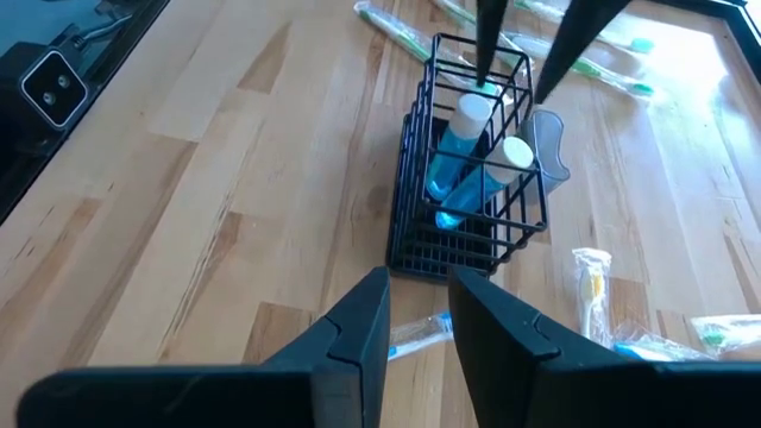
Depth-wise, along the approach, the caddy at (475, 178) lies in front of the fingers by 6 in.
The left-right offset of the caddy at (475, 178) with respect to the end effector is 2 in to the right.
